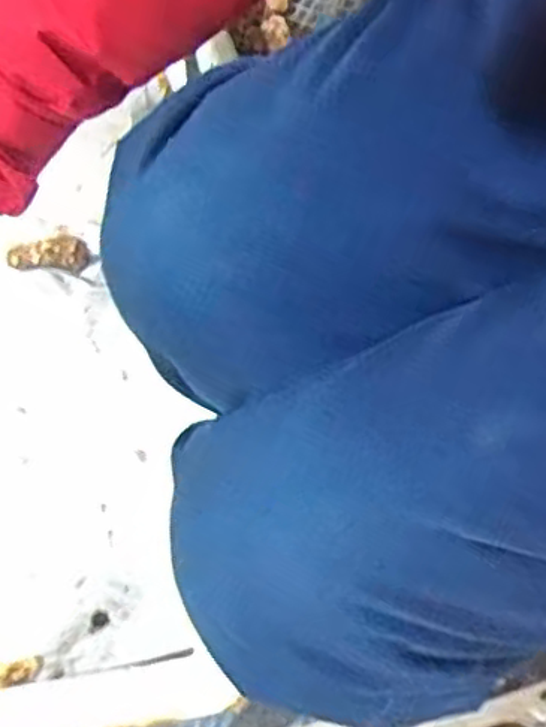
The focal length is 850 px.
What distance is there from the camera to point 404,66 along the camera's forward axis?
34.5 cm

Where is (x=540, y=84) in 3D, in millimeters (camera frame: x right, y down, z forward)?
(110, -115, 344)

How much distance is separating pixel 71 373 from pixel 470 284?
0.481 meters

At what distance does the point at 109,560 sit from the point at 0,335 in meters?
0.218

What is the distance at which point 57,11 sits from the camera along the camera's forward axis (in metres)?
0.421

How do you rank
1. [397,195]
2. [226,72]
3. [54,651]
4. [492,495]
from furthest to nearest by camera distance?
1. [54,651]
2. [226,72]
3. [397,195]
4. [492,495]

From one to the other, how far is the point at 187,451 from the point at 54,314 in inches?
16.50

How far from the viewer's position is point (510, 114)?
342mm

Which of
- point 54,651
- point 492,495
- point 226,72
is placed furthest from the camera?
point 54,651

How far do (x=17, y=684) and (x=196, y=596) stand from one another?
0.415 metres

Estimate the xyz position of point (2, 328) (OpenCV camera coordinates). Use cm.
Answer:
(-23.7, -3.1, 74.7)

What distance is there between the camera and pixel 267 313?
35.4 centimetres

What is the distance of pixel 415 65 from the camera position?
344 millimetres

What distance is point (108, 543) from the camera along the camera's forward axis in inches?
27.92

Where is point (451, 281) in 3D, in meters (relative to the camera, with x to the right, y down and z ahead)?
(0.073, -0.033, 0.346)

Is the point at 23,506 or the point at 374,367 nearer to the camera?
the point at 374,367

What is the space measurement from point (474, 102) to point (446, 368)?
0.109 meters

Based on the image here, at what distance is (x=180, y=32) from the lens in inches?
17.89

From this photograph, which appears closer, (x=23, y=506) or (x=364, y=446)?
(x=364, y=446)

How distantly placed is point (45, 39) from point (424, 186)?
215 millimetres

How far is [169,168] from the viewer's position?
1.181 ft

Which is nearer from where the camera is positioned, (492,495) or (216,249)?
(492,495)

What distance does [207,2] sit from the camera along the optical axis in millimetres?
442
